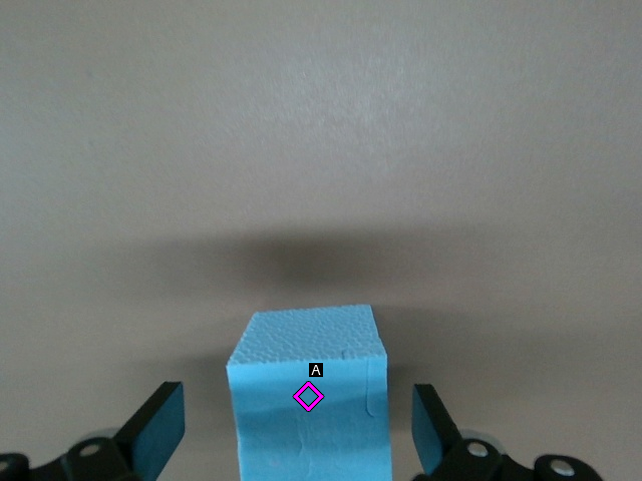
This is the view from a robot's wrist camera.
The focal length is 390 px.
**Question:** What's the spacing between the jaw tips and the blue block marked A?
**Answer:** 30 mm.

